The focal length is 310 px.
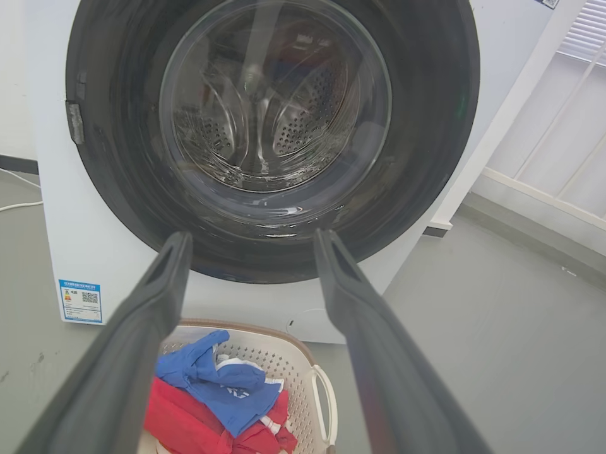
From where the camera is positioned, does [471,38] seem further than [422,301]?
No

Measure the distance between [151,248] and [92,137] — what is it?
0.664 feet

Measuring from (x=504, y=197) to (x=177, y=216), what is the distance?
204.5 centimetres

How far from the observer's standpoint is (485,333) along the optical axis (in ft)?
3.239

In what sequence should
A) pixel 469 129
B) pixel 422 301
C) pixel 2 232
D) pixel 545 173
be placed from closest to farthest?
1. pixel 469 129
2. pixel 2 232
3. pixel 422 301
4. pixel 545 173

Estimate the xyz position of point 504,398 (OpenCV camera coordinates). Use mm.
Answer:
(488, 419, 802)

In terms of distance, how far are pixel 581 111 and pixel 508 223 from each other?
0.632 metres

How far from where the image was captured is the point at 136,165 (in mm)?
380

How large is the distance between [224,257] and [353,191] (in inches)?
8.76

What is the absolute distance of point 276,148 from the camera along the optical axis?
0.476 m

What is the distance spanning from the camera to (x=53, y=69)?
0.312 metres

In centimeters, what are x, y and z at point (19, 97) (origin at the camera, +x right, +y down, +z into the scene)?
(-82.2, -37.9, 77.9)

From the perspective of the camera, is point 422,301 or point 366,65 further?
point 422,301

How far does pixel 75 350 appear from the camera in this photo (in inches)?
21.17

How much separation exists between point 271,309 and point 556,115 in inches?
73.71

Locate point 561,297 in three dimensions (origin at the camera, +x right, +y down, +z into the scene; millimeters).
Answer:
(1014, 280, 1311)

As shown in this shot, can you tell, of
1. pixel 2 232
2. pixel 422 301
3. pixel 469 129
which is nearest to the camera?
pixel 469 129

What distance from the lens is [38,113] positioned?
1.097ft

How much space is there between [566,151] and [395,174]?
1.760 meters

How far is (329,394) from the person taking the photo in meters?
0.463

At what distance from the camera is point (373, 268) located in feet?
1.948

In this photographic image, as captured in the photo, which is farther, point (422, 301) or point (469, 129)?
point (422, 301)

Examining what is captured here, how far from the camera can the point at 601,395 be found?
36.22 inches
